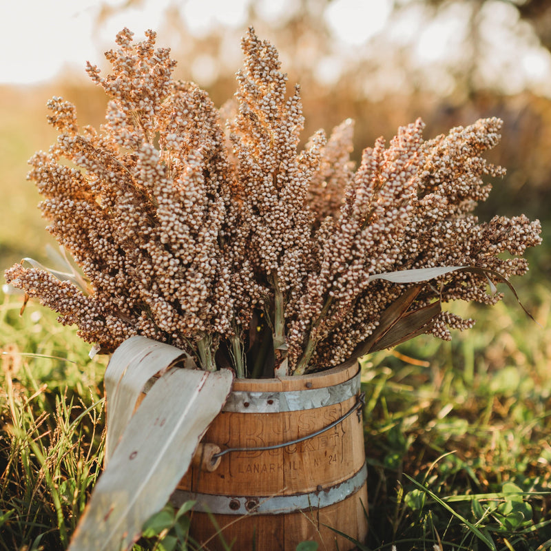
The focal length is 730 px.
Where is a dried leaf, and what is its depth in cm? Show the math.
Position in the image: (133, 380)
Opposite edges: (105, 461), (155, 340)
Size in the image = √((155 − 105)² + (461 − 340)²) = 131 px
Real size ≈ 12.4 cm
Depth = focal length × real size ÷ size in the image = 730 × 12.4 ÷ 131 = 69.1 cm
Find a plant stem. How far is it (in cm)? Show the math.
Position in the image: (278, 323)
Opposite edges: (274, 271), (276, 369)
Size in the image = √((276 − 274)² + (369 − 271)²) = 98 px
Real size ≈ 10.3 cm
Depth = focal length × real size ÷ size in the image = 730 × 10.3 ÷ 98 = 76.7 cm
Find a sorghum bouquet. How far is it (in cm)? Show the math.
Position in the image: (262, 223)
Opposite edges: (43, 194), (534, 244)
Size in the image = √((534 − 43)² + (244 − 194)²) = 494 px
Real size ≈ 51.1 cm
Depth = focal length × real size ÷ size in the image = 730 × 51.1 ÷ 494 = 75.5 cm
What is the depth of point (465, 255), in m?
0.772
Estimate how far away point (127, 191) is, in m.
0.738
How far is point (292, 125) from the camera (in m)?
0.757
